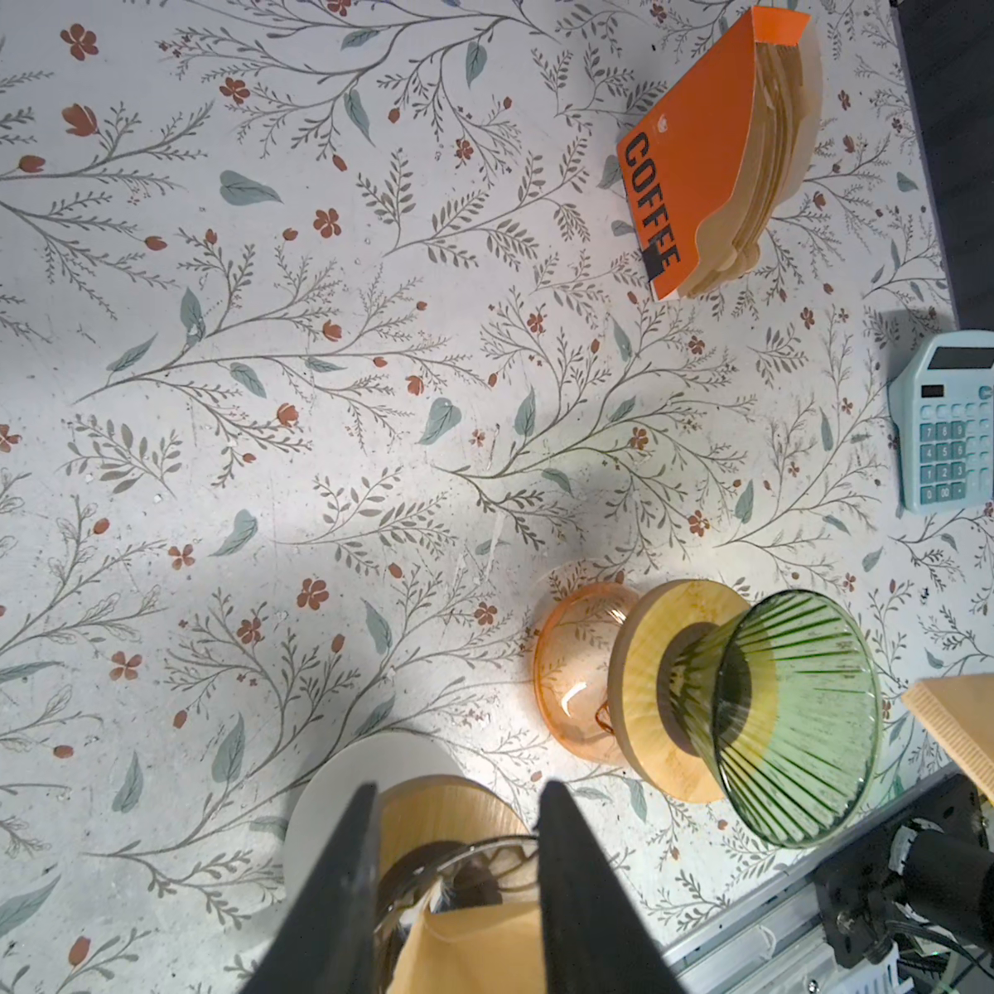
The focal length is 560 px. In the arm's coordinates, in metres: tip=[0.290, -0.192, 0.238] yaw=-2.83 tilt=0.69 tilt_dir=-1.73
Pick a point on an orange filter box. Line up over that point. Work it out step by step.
Orange filter box: at (686, 164)
Where the gripper would land: (303, 654)
Gap right in the picture ≈ 0.222 m
Gap up in the picture ≈ 0.286 m
Picture right, in the arm's axes = (cos(yaw), sin(yaw)) = (cos(-2.83), sin(-2.83)) = (-0.952, -0.307)
Picture up, in the arm's axes = (-sin(yaw), cos(yaw)) = (0.307, -0.952)
Move = gap right * picture right + gap up * picture up = 0.222 * (-0.952, -0.307) + 0.286 * (0.307, -0.952) = (-0.124, -0.340) m
Goal = tip + move = (0.290, -0.192) + (-0.124, -0.340) = (0.166, -0.532) m
Length of the move = sqrt((-0.124)^2 + (-0.340)^2) = 0.362 m
Already lined up (within 0.02 m)? 0.362 >= 0.02, so no
